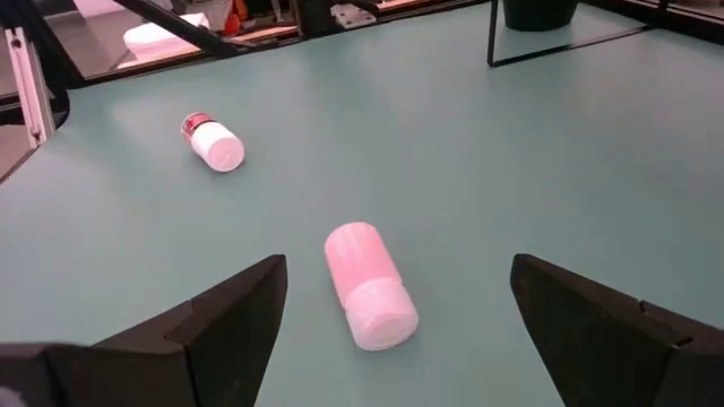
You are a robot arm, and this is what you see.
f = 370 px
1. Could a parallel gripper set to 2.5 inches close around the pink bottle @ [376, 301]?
Yes.
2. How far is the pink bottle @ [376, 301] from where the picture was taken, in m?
Roughly 0.168 meters.
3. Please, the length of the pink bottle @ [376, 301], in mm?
Roughly 68 millimeters.
